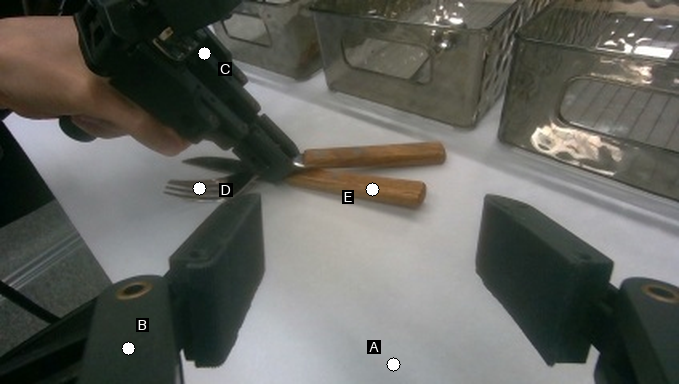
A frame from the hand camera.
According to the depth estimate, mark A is 159 mm from the camera.
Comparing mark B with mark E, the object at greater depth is mark E.
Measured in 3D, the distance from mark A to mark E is 105 mm.
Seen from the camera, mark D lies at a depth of 263 mm.
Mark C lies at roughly 217 mm from the camera.
